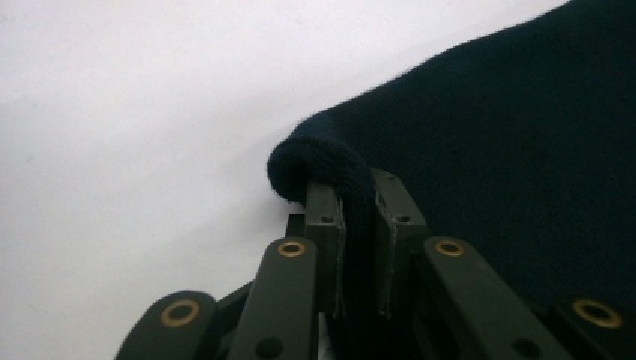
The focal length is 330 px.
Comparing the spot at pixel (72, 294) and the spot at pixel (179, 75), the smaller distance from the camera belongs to the spot at pixel (72, 294).
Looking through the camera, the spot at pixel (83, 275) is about 10.0 cm away.
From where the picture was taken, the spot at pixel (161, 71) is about 14.6 cm away.
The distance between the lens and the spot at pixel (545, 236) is 9.4 cm.
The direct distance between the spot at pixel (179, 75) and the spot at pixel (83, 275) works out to 9.0 cm.
